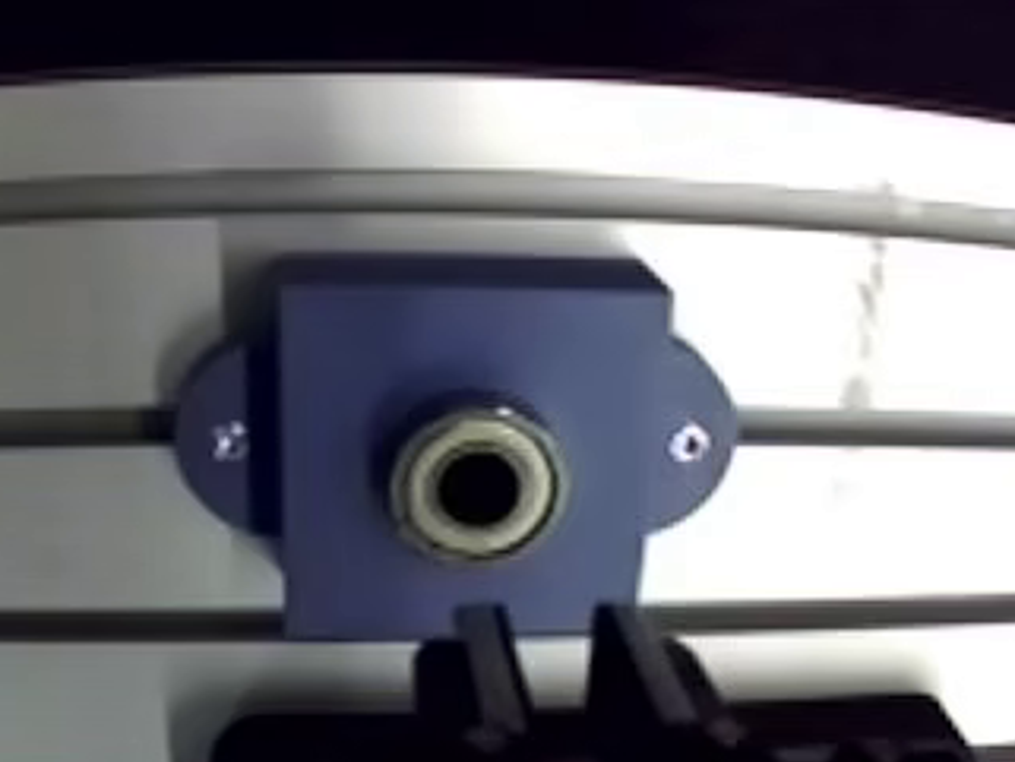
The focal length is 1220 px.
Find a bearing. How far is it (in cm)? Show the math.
Location: (415, 488)
Endpoints: (393, 483), (561, 483)
Size in pixels = 561 - 393 = 168 px
Physical size ≈ 3.3 cm
Distance from the camera = focal length * physical size / size in pixels = 1220 * 3.3 / 168 = 24.0 cm
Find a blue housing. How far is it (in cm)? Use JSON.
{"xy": [365, 377], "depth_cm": 22.8}
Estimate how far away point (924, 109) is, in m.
0.23
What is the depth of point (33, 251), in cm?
23.9
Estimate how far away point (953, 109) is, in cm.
23.0
